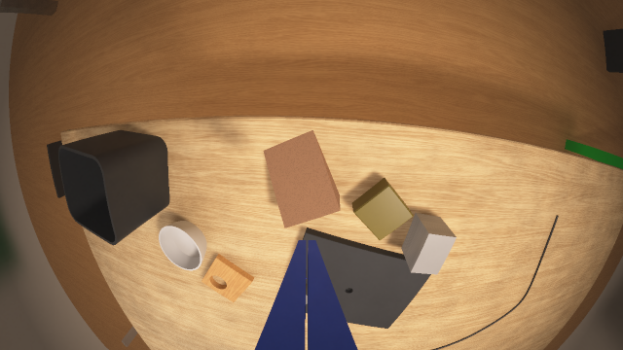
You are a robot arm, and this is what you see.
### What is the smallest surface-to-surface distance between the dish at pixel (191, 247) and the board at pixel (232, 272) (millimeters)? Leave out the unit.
15

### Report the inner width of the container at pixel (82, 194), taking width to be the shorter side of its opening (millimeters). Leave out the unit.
102

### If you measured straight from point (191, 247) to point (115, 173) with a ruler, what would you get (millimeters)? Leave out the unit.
170

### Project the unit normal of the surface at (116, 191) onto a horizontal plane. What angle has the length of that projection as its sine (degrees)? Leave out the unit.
90

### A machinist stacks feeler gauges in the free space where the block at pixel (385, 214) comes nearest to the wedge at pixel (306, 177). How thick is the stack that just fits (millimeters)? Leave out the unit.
17

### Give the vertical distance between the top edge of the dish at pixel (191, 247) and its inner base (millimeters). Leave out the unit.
24

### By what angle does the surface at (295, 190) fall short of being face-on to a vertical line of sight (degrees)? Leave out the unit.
27

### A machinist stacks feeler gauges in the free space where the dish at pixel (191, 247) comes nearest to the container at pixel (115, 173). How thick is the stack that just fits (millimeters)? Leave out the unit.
21

